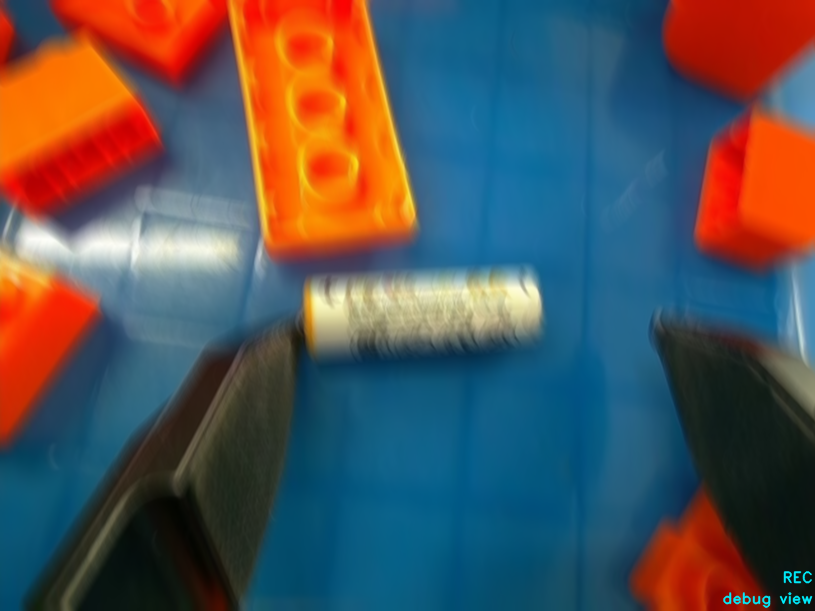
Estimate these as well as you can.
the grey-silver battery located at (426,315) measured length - 48mm
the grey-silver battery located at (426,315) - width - 13mm
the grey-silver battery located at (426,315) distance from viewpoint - 99mm
